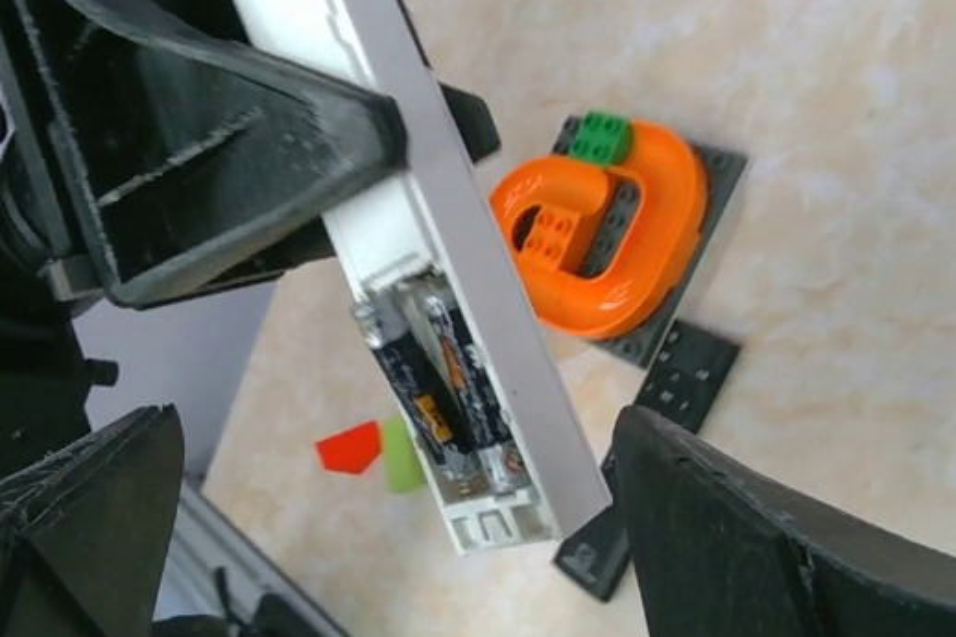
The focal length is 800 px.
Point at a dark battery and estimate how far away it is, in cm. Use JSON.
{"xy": [410, 372], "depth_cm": 16.3}
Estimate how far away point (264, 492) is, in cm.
66.4
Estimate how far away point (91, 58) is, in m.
0.192
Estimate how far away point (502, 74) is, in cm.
58.7
